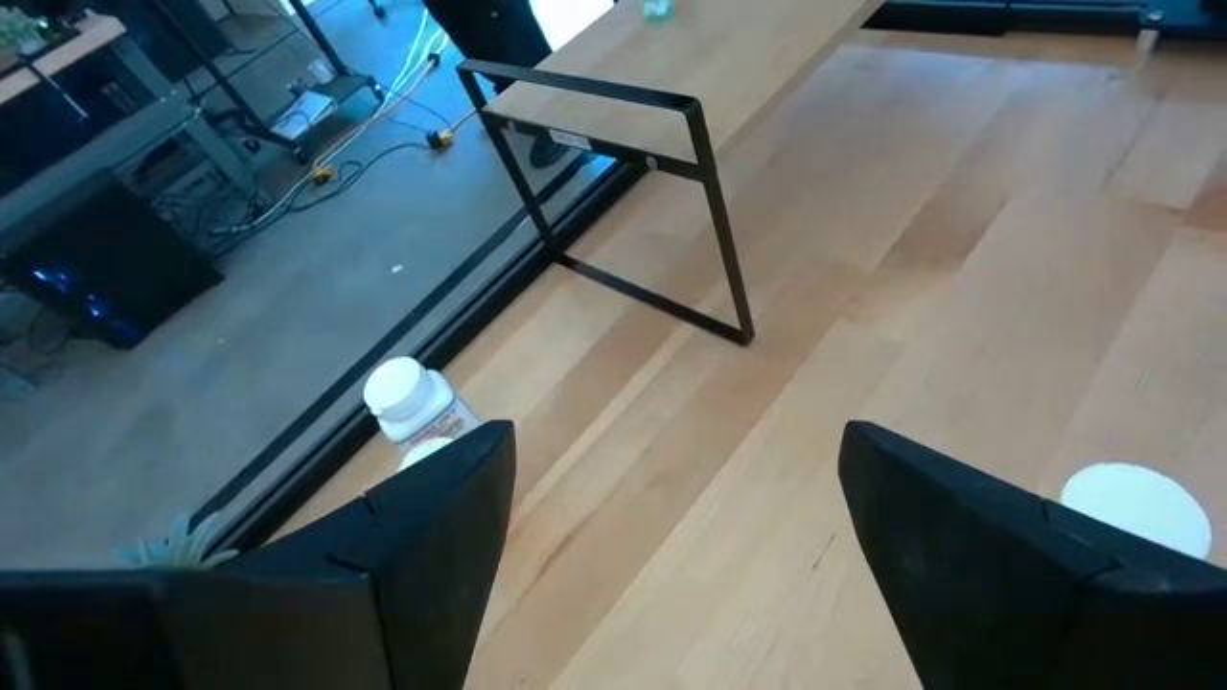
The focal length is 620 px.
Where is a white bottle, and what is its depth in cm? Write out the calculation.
Location: (418, 411)
Opposite edges: (384, 431), (445, 381)
Apparent span = sqrt((445 - 384)^2 + (431 - 381)^2) = 79 px
Physical span ≈ 4.8 cm
Distance from the camera = focal length * physical span / apparent span = 620 * 4.8 / 79 = 37.7 cm
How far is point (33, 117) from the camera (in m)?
2.259
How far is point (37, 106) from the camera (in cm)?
225.5
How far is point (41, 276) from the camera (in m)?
2.214
